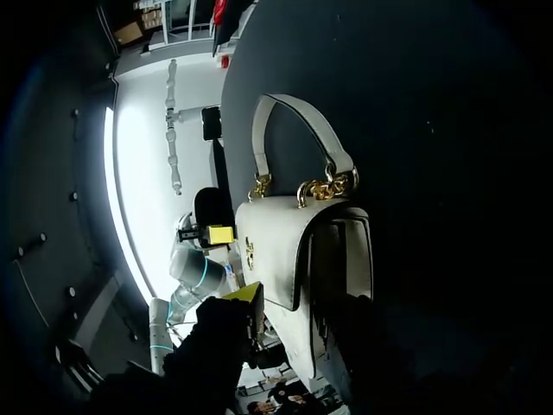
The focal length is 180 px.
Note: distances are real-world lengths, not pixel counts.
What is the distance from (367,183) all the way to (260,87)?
8.49 inches

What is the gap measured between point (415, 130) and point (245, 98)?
0.314 metres

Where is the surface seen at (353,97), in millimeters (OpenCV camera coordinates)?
(41, -72, 90)

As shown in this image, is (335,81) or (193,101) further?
(193,101)

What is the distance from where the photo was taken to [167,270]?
251.4cm

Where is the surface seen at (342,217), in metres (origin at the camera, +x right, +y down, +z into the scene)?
(0.029, 0.001, 0.094)

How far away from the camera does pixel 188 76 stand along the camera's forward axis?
7.108ft

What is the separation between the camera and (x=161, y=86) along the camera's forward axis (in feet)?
6.418

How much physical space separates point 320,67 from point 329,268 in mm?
142

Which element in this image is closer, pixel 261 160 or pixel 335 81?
pixel 335 81

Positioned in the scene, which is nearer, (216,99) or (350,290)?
(350,290)

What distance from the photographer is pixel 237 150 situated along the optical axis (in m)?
0.418

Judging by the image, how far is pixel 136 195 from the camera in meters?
2.141

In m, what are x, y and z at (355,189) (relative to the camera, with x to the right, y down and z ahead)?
(0.041, -0.015, 0.102)

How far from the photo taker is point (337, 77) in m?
0.095

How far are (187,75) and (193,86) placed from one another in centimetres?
29.2

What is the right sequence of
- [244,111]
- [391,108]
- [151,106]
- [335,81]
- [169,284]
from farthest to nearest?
[169,284], [151,106], [244,111], [335,81], [391,108]

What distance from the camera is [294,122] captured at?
0.160 m

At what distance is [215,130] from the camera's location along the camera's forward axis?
1.442 meters

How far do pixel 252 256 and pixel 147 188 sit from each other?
3002 mm

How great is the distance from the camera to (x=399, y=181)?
8.1 cm

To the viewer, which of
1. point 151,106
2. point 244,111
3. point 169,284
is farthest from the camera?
point 169,284

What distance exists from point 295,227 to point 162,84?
361.0 cm
